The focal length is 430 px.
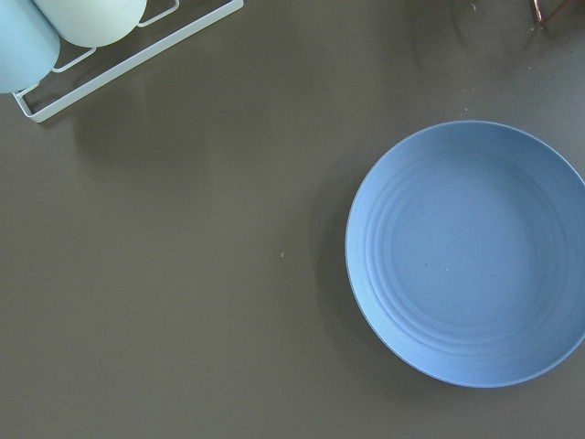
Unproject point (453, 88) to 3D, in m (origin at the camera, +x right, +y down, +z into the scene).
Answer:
(0.153, -0.127, 0.405)

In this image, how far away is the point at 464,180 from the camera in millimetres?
390

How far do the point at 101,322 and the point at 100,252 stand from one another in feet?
0.201

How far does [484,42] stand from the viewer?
411 millimetres

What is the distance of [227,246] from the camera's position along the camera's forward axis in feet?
1.255

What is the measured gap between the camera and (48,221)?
0.384 metres

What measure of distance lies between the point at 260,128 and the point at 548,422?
0.363m

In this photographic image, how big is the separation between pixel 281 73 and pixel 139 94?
0.136 metres

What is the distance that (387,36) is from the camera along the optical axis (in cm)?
41.1

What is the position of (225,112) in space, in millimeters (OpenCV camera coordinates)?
(-63, -103, 399)

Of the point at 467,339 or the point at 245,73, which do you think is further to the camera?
the point at 245,73

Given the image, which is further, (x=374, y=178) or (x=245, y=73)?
(x=245, y=73)

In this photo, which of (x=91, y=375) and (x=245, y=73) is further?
(x=245, y=73)

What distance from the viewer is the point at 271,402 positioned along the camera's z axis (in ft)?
1.196

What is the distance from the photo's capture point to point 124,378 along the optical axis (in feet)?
1.202

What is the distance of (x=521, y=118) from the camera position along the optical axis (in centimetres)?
40.1

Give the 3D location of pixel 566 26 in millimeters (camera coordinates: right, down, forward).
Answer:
(268, -192, 413)

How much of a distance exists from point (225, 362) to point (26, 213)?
0.225 meters

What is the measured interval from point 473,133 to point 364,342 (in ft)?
0.685

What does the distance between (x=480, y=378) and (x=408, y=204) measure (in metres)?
0.158

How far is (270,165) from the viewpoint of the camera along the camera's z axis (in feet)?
1.290
